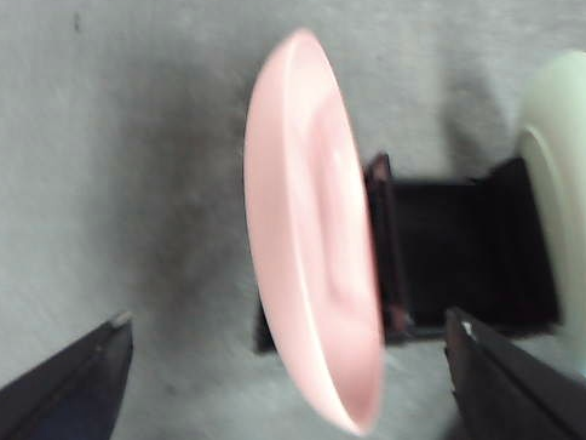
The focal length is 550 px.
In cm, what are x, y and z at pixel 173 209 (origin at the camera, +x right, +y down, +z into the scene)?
(-8.1, -0.8, 37.5)

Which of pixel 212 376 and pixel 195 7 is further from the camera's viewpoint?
pixel 195 7

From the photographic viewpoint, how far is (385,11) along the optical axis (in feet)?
1.524

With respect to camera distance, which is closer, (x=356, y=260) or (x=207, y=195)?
(x=356, y=260)

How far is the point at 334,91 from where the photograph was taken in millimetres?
349

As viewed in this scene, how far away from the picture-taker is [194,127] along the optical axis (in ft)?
1.296

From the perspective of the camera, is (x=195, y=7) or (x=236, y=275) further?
(x=195, y=7)

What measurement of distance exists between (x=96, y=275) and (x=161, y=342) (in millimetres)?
59

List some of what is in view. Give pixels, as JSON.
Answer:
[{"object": "pink plate", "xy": [312, 233]}]

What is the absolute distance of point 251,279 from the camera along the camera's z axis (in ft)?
1.225

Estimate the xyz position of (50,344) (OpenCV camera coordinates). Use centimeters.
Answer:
(-14.6, 7.5, 33.5)

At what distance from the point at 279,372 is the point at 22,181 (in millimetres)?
208

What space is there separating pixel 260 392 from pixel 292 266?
0.569ft

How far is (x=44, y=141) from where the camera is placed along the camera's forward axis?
36.8 centimetres

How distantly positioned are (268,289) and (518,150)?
227 millimetres

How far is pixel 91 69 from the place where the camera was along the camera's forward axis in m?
0.390

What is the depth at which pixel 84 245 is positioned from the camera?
0.355 metres

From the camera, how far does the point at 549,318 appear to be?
1.100ft
